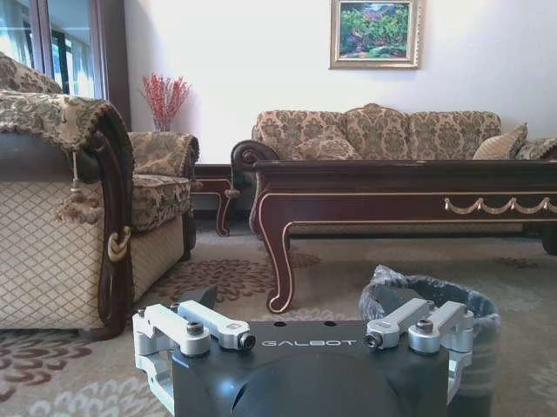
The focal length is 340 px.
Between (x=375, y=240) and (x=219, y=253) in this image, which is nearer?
(x=219, y=253)

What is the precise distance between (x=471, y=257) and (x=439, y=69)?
1990 mm

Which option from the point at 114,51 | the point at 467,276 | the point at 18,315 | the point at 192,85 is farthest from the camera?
the point at 192,85

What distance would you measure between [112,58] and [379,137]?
2.250m

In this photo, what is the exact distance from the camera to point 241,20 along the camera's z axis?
297.3 cm

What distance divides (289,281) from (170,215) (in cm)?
53.3

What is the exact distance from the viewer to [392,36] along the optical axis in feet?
9.823

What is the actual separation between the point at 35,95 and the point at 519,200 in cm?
139.9

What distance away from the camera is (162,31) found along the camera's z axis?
9.770 feet

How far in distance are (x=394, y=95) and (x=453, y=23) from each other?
2.596ft

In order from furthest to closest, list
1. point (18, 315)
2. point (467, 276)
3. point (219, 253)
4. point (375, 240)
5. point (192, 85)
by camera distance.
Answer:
point (192, 85), point (375, 240), point (219, 253), point (467, 276), point (18, 315)

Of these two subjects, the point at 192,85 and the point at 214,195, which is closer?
the point at 214,195

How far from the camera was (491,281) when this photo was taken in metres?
1.445

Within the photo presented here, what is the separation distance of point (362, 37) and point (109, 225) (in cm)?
285.1

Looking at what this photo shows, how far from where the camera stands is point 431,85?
3.058 m

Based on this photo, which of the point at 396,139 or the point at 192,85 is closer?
the point at 396,139

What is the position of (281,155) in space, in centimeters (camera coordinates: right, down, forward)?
(0.9, -39.2, 234.2)

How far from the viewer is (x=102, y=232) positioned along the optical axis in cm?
93.8

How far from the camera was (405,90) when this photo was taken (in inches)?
120.76

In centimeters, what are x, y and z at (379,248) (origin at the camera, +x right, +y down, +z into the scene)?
(58.7, 21.2, 204.0)

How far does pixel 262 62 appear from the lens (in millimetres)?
3025

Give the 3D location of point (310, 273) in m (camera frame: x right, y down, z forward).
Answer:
(0.138, 0.277, 1.585)

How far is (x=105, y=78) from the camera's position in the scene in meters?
2.651
